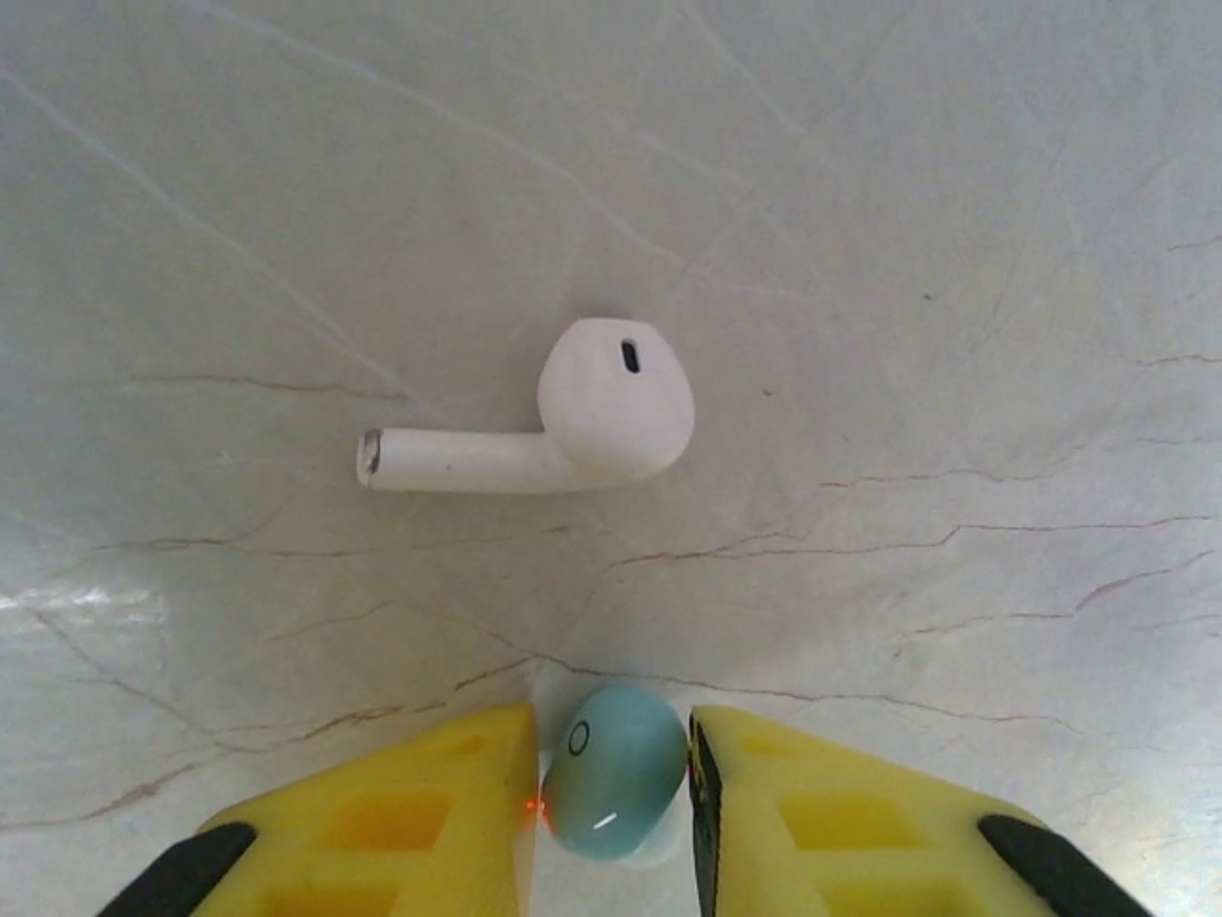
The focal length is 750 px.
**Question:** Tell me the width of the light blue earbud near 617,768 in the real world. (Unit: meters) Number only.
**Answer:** 0.015

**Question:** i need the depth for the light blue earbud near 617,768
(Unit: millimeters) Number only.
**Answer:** 86

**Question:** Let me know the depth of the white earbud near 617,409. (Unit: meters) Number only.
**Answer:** 0.072

